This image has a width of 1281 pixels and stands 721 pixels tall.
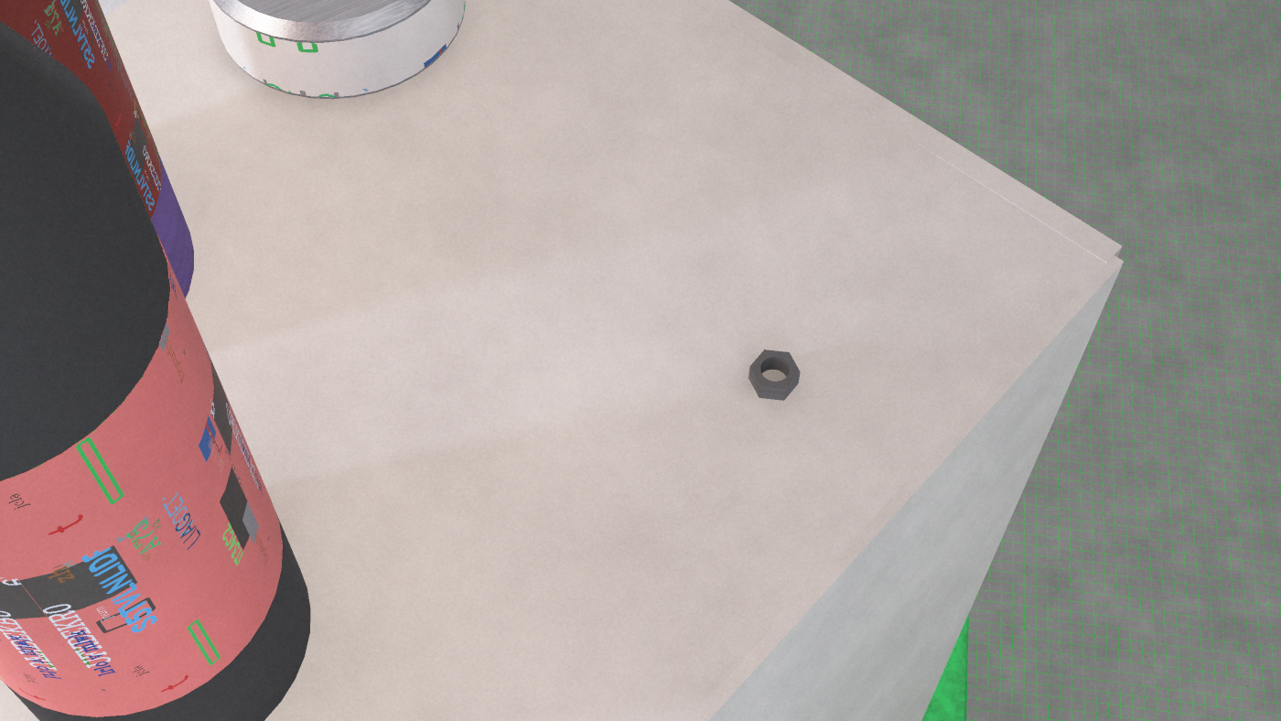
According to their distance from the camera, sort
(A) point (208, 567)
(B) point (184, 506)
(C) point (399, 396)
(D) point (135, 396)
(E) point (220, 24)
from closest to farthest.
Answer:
(D) point (135, 396) → (B) point (184, 506) → (A) point (208, 567) → (C) point (399, 396) → (E) point (220, 24)

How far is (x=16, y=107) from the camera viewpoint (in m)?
0.24

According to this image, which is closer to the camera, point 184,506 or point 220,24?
point 184,506

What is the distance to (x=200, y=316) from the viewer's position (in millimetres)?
473

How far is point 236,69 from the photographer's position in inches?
20.79

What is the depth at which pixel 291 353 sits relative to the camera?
46.6 cm

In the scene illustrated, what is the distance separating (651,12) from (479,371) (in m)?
0.16

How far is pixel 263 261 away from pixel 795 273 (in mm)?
165

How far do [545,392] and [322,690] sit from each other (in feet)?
0.35

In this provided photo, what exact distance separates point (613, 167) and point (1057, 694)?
142.5 centimetres

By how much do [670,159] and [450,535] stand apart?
15.0 cm

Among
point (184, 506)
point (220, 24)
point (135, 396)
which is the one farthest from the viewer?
point (220, 24)

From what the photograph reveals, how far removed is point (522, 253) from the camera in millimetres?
486

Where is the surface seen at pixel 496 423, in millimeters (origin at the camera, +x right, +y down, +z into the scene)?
(-42, 18, 453)

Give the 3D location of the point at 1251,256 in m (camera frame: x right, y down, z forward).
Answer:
(0.827, -0.141, 2.106)

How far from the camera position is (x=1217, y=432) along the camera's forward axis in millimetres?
1957

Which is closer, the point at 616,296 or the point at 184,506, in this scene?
the point at 184,506

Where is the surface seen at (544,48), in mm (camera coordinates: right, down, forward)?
(-33, -107, 533)

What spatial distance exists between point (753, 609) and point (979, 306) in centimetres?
12.4

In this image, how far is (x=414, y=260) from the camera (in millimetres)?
485

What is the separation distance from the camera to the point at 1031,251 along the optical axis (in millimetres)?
487

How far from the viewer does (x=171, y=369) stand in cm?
29.5
